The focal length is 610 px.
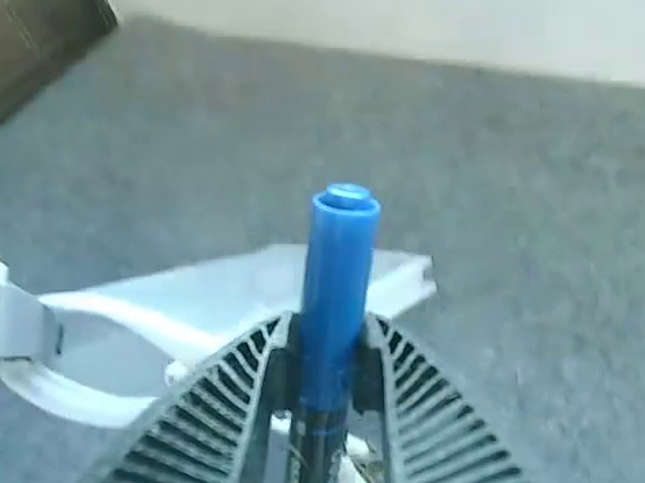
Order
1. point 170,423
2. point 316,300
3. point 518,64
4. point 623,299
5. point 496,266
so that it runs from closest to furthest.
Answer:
point 170,423 → point 316,300 → point 623,299 → point 496,266 → point 518,64

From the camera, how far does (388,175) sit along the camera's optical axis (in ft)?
1.56

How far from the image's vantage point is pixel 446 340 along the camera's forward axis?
37.5 cm

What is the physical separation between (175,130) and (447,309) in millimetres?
337

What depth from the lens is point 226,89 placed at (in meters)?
0.62

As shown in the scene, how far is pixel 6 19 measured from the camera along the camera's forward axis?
2.249 feet

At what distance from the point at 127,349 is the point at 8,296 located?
5.5 centimetres

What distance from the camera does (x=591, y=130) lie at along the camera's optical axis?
1.462ft

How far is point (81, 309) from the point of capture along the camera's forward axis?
245 millimetres

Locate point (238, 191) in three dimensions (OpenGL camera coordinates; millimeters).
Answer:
(-69, 42, -515)

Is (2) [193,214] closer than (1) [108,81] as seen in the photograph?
Yes

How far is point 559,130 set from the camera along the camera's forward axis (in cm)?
45.4

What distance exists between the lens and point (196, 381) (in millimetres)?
106

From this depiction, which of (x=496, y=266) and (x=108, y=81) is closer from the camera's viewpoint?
(x=496, y=266)

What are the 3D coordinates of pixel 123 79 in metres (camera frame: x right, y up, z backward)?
(-0.217, 0.178, -0.684)

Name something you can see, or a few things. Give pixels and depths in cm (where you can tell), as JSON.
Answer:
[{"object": "blue pen", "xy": [338, 259], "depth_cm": 11.9}, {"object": "pouch", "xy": [227, 295]}]

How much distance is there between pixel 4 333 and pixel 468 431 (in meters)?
0.17

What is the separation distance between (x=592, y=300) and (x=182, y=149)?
1.241ft
